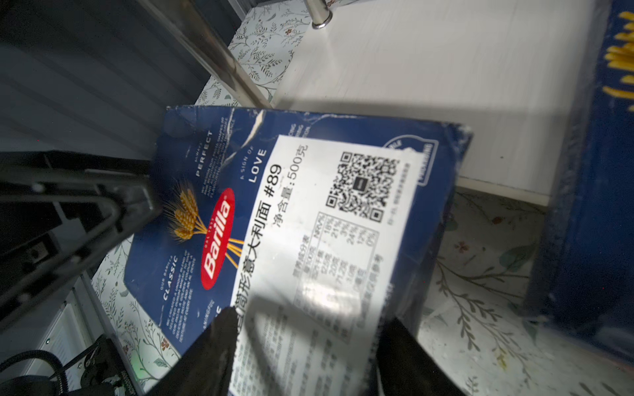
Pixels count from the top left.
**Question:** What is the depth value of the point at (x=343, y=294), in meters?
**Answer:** About 0.076 meters

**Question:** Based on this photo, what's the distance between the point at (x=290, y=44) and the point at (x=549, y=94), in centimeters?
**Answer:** About 40.6 centimeters

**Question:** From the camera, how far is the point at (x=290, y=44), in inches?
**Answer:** About 17.3 inches

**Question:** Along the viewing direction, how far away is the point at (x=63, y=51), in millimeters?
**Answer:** About 390 millimeters

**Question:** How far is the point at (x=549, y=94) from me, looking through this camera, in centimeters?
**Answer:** About 16.0 centimeters

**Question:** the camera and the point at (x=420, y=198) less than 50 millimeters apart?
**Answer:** No

